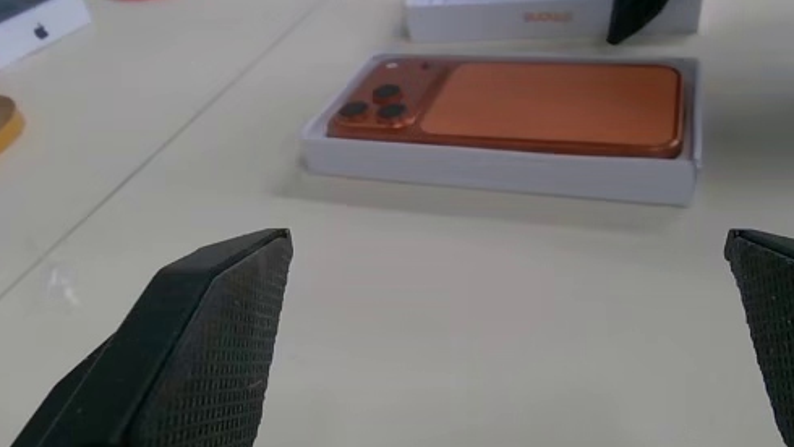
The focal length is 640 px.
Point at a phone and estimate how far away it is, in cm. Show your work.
Position in the image: (582, 109)
Edges: (345, 98), (683, 112)
Size in the image = √((683 - 345)² + (112 - 98)²) = 338 px
True size ≈ 15.4 cm
Depth = focal length · true size / size in the image = 640 · 15.4 / 338 = 29.2 cm
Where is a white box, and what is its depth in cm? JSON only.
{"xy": [661, 182], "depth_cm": 24.5}
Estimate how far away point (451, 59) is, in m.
0.33
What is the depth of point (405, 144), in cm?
27.4
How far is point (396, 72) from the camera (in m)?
0.33
